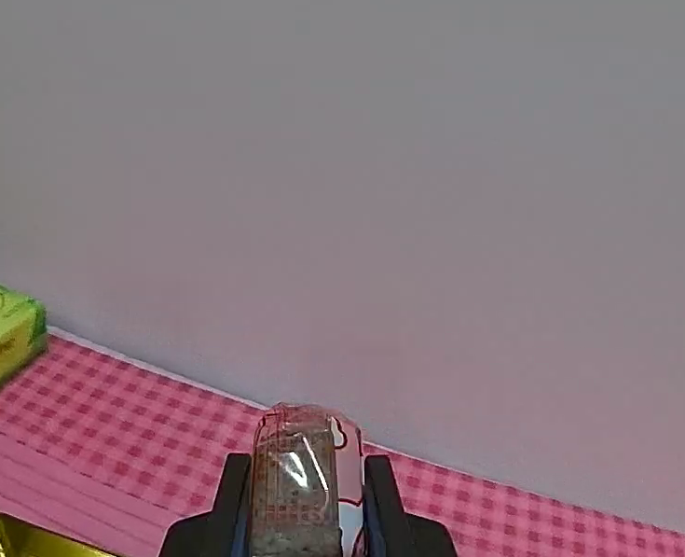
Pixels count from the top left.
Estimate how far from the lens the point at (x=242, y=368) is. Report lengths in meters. It's roughly 0.578 m from the lens.
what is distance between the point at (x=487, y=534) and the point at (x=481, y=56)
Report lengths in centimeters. About 41.5 cm apart.
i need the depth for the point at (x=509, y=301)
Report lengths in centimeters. The camera is 47.9 cm from the point at (x=509, y=301).
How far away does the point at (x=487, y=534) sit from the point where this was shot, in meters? Estimated at 0.487 m.
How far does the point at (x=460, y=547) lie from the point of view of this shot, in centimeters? Its depth is about 47.0 cm.
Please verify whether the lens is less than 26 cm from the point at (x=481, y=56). no
